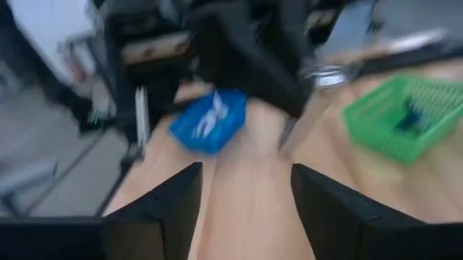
Is the gripper currently to the right of the green tray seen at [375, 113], so that it must move left? Write 1 for yes and 0 for no.
=> 0
What's the forward offset of the green tray from the fingertips along the tool axis? In inches, please.
=> 11.2
